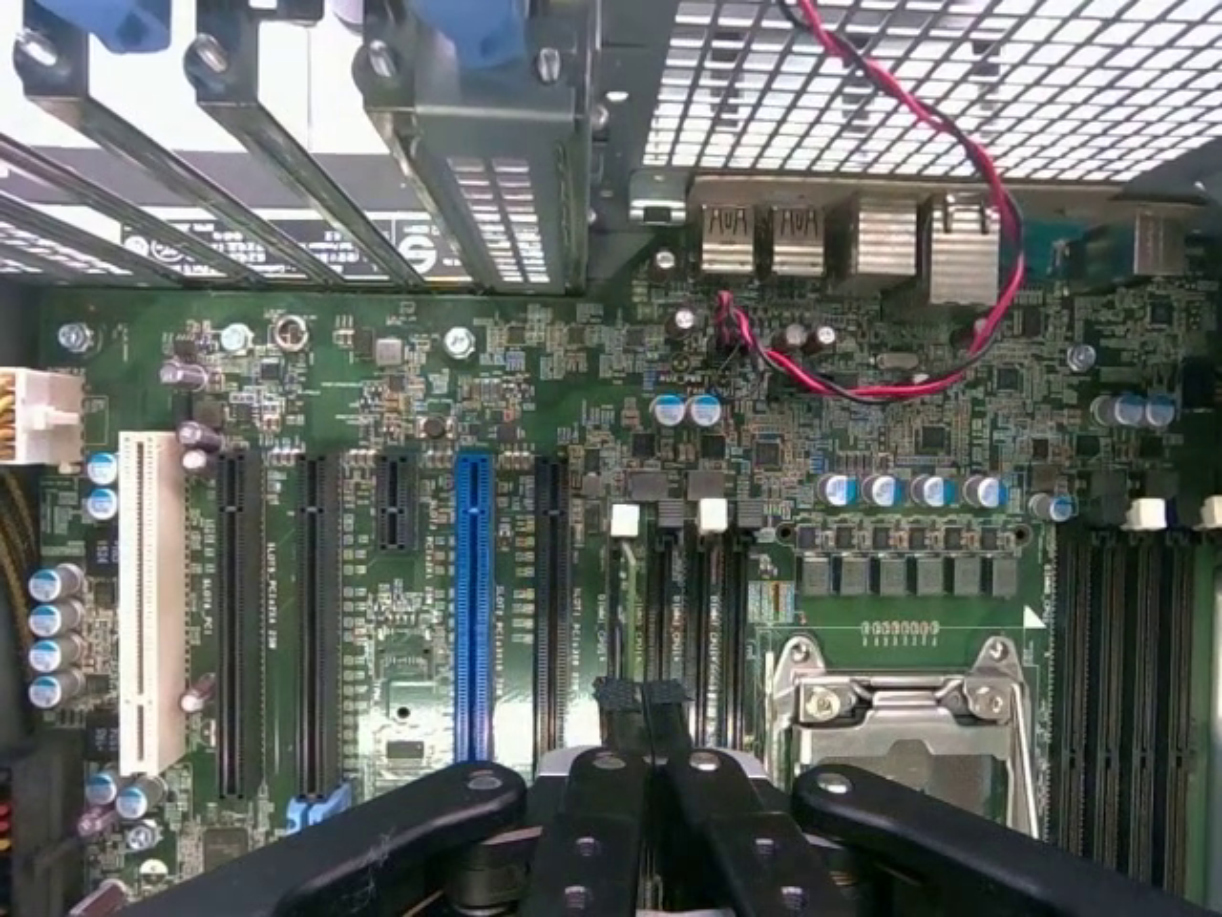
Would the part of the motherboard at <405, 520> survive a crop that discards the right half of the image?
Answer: Yes
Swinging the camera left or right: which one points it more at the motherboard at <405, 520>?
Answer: Left
